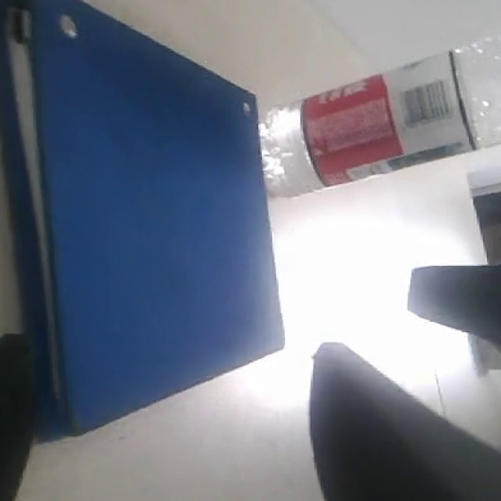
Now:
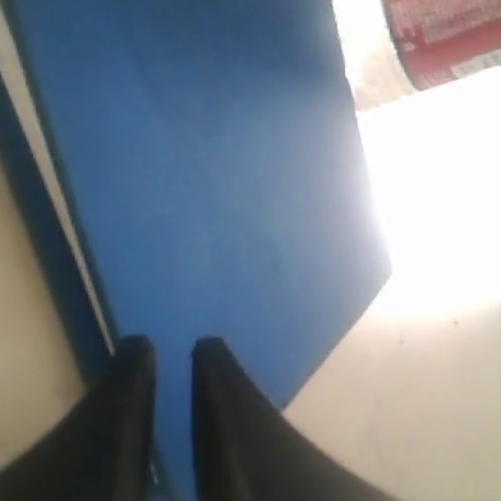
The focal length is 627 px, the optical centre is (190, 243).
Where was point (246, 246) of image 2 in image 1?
[187, 252]
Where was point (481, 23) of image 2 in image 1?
[367, 141]
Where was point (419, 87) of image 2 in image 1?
[326, 184]
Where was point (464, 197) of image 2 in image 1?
[367, 287]
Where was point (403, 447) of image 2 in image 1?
[294, 457]
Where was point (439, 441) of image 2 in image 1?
hidden
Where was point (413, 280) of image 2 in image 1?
[315, 335]
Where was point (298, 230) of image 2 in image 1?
[224, 256]
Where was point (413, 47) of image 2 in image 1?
[320, 153]
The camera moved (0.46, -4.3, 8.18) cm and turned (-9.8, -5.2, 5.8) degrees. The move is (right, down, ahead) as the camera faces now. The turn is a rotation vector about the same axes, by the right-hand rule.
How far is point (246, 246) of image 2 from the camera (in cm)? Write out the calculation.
Match in image 1: (187, 252)
Lens distortion: small
Without the rotation = (187, 252) rotated by (9.8, 5.2, -5.8) degrees = (240, 141)
Parallax in y = 141 - 246 = -105 px
Pixels from centre = 141 - 243 = -102 px
Depth = (focal length * move down - pixels from centre * move ahead) / parallax = (627 * (-4.3) - (-102) * 8.18) / (-105) = (-2696.1 - (-834.36)) / (-105) = -1861.74 / (-105) = 17.7 cm
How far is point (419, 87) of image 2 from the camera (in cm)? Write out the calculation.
Match in image 1: (326, 184)
Lens distortion: small
Without the rotation = (326, 184) rotated by (9.8, 5.2, -5.8) degrees = (380, 53)
Parallax in x = 380 - 419 = -39 px
Pixels from centre = 380 - 190 = 190 px
Depth = (focal length * move right - pixels from centre * move ahead) / parallax = (627 * 0.46 - 190 * 8.18) / (-39) = (288.42 - 1554.2) / (-39) = -1265.78 / (-39) = 32.5 cm
